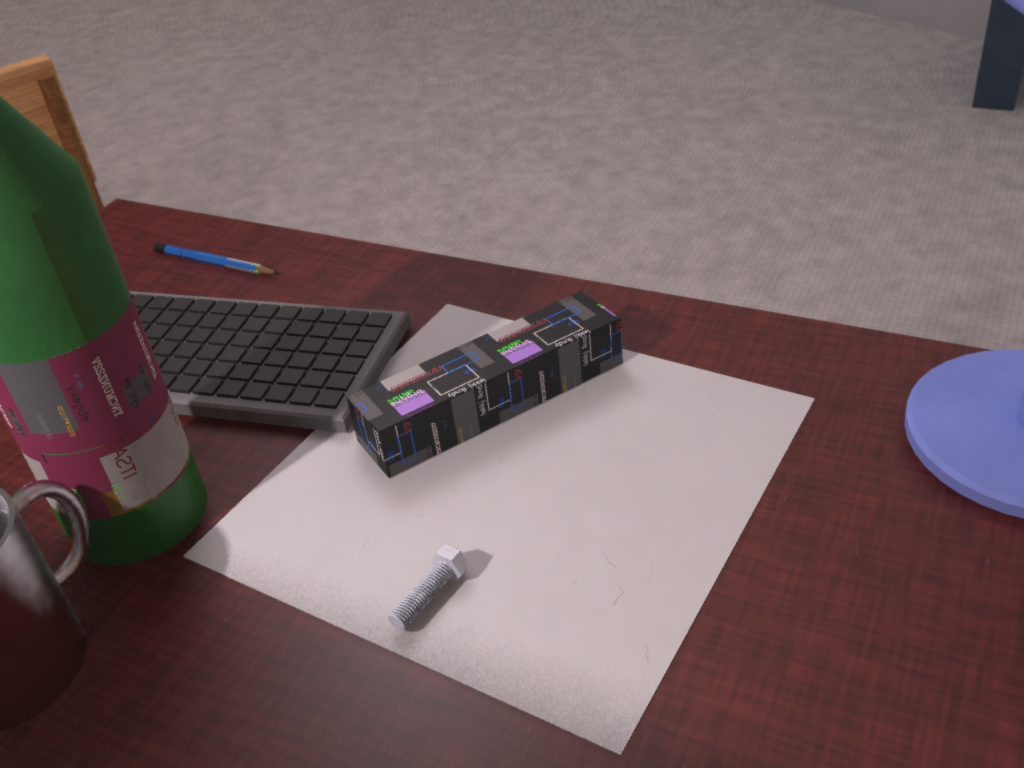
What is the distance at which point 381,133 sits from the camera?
11.071 feet

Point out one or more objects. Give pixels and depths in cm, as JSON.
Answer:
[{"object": "mug", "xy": [37, 607], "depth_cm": 53.3}, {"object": "bolt", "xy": [430, 585], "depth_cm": 57.4}]

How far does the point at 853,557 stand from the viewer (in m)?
0.58

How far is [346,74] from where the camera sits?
12.521 ft

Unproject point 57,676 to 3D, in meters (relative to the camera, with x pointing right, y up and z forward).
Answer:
(-0.243, -0.157, 0.553)

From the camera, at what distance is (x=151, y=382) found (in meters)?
0.59

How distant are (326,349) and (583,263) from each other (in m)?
1.92

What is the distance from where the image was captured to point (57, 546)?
2.129 ft

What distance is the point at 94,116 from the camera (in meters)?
3.73

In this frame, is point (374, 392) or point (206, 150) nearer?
point (374, 392)

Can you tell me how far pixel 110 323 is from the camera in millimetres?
553

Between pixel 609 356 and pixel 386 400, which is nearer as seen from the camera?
pixel 386 400

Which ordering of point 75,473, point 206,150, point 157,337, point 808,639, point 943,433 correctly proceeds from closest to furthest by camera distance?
point 808,639, point 75,473, point 943,433, point 157,337, point 206,150

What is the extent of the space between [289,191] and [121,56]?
1.63 m

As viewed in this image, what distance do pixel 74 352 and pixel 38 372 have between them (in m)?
0.02

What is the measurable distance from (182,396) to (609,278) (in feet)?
6.26

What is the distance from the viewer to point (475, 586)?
0.59 m

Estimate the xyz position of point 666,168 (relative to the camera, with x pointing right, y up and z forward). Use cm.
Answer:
(44.7, 62.3, 298.9)
